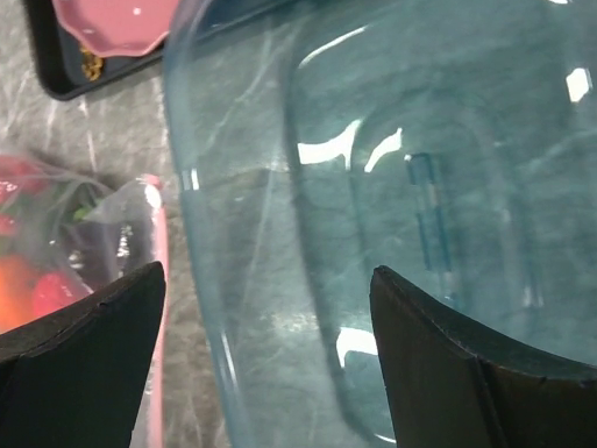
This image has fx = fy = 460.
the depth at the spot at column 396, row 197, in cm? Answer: It's about 28.9 cm away.
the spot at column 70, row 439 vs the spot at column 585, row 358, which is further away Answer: The spot at column 585, row 358 sits farther back.
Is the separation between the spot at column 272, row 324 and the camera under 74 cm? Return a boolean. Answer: True
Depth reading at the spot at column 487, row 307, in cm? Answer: It's 27.3 cm away.
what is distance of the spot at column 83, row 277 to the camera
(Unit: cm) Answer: Roughly 36.3 cm from the viewpoint.
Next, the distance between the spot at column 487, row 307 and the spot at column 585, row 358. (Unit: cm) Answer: Roughly 5.5 cm.
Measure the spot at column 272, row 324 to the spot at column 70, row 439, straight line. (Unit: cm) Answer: Roughly 26.3 cm.
